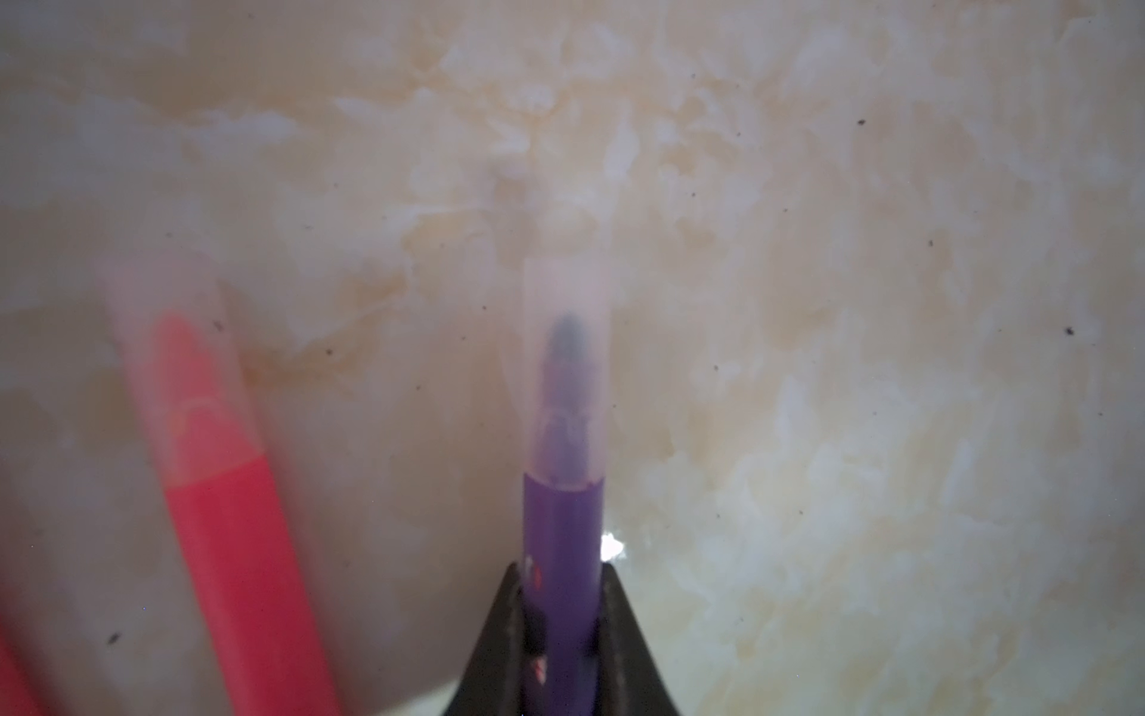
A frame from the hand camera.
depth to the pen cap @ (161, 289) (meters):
0.074
